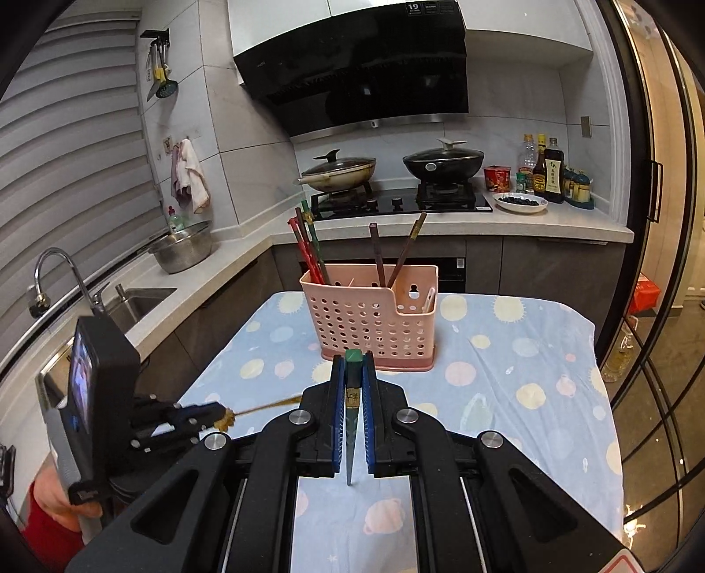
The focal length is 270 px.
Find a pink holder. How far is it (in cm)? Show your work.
Pixel: (372, 318)
Edges: (311, 316), (434, 318)
Size in pixels = sqrt((434 - 311)**2 + (318 - 316)**2) = 123 px
Actual size ~ 17.8 cm
Distance from the camera = focal length * actual size / size in pixels = 270 * 17.8 / 123 = 39.1 cm
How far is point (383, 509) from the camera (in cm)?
22.7
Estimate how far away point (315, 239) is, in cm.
40.2
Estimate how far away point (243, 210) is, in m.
1.00
